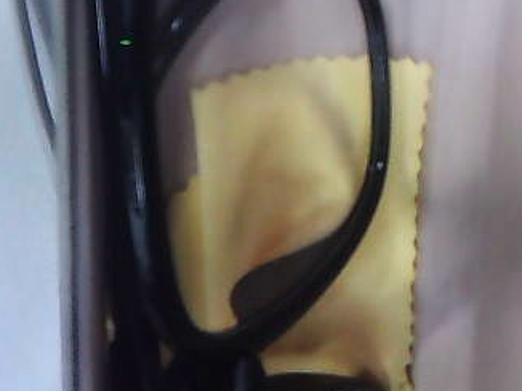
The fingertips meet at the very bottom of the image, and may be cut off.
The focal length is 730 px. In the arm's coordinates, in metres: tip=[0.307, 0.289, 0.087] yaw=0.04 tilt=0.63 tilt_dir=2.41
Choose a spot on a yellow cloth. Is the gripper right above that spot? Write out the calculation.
Yellow cloth: at (282, 132)
Going straight down, the gripper lands at: (288, 314)
Offset right in the image ≈ -0.004 m
Offset up in the image ≈ 0.027 m
Image right, in the arm's axes = (cos(yaw), sin(yaw)) = (cos(0.04), sin(0.04)) = (0.999, 0.040)
Image up, in the arm's axes = (-sin(yaw), cos(yaw)) = (-0.040, 0.999)
Move = offset right * image right + offset up * image up = -0.004 * (0.999, 0.040) + 0.027 * (-0.040, 0.999) = (-0.005, 0.027) m
New position = tip + move = (0.307, 0.289) + (-0.005, 0.027) = (0.302, 0.316) m
Length of the move = sqrt((-0.005)^2 + 0.027^2) = 0.027 m
Lined up (within 0.02 m)? 0.027 >= 0.02, so no
